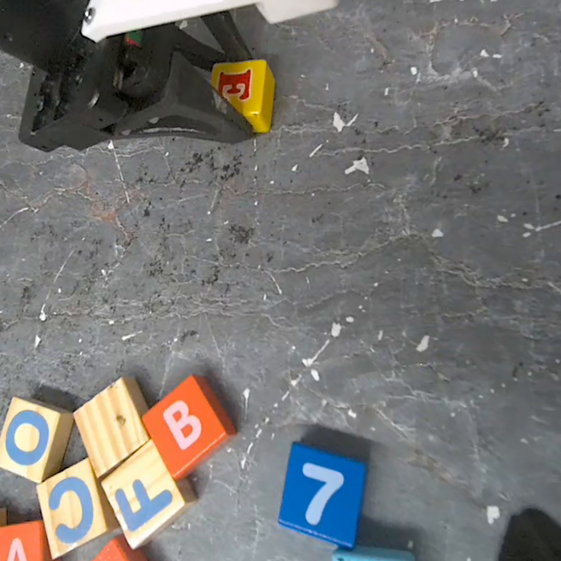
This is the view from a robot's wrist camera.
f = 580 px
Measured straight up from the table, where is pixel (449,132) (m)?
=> 0.000 meters
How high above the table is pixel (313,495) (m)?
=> 0.015 meters
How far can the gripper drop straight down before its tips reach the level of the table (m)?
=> 0.160 meters
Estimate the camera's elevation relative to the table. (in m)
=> 0.261 meters
